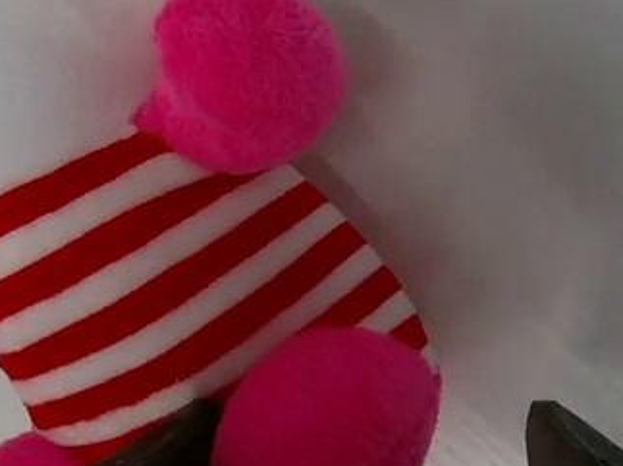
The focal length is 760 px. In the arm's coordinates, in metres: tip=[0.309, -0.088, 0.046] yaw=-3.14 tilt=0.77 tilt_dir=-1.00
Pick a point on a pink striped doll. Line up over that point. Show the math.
Pink striped doll: pixel (43, 31)
Spot straight below the gripper: (374, 414)
Error right in the image ≈ -0.042 m
Error up in the image ≈ 0.070 m
Image right, in the arm's axes = (cos(yaw), sin(yaw)) = (cos(-3.14), sin(-3.14)) = (-1.000, -0.002)
Image up, in the arm's axes = (-sin(yaw), cos(yaw)) = (0.002, -1.000)
Move = error right × image right + error up × image up = -0.042 × (-1.000, -0.002) + 0.070 × (0.002, -1.000) = (0.042, -0.070) m
Target = tip + move = (0.309, -0.088) + (0.042, -0.070) = (0.351, -0.158) m
Length of the move = √(0.042² + (-0.070)²) = 0.082 m
Lined up before the move (within 0.02 m)? 0.082 ≥ 0.02, so no
